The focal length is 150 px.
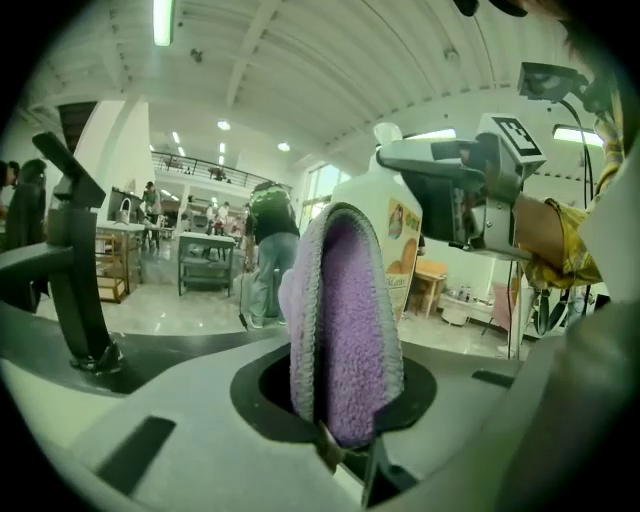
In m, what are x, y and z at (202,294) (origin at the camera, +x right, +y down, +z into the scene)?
(-1.602, 0.495, 1.621)

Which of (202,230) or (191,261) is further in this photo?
(202,230)

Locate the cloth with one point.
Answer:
(342, 331)

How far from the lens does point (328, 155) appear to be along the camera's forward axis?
9.019 feet

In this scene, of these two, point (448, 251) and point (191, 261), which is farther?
point (448, 251)

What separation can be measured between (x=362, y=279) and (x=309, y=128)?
3144mm

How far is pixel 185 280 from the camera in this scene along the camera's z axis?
155.0 cm

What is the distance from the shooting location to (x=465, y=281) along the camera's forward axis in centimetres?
244.0

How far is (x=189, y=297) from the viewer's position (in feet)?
4.73

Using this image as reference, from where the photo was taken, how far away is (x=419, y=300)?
2.62 m

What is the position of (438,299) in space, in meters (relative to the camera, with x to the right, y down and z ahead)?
(2.319, 0.888, 2.642)

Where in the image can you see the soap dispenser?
[392,215]

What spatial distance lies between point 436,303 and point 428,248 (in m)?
1.27

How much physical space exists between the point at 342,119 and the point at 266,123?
124.9cm

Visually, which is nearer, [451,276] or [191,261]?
[191,261]

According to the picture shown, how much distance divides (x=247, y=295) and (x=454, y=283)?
12.218 feet

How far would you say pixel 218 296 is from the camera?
1704 mm

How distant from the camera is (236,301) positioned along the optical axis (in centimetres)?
172.5

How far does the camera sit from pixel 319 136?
2425 millimetres
